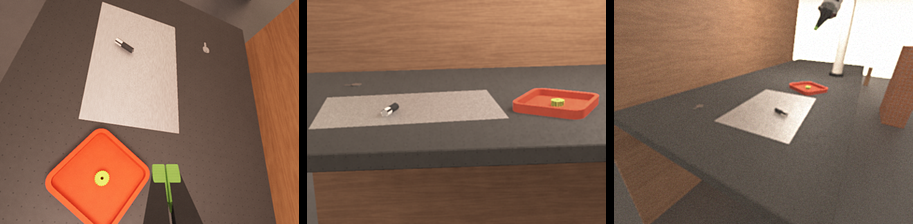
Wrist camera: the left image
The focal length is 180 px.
Distance of the gear near (99, 179) relative to the key near (205, 49)? Taking depth into account, the key near (205, 49) and the gear near (99, 179) are 19.6 inches apart.
how far away is the key near (205, 49) from the camera in this shot The depth at the key near (205, 49) is 22.8 inches.
How far into the scene is the tray near (82, 185), counting from the camera? The tray near (82, 185) lies at roughly 12.3 inches from the camera.
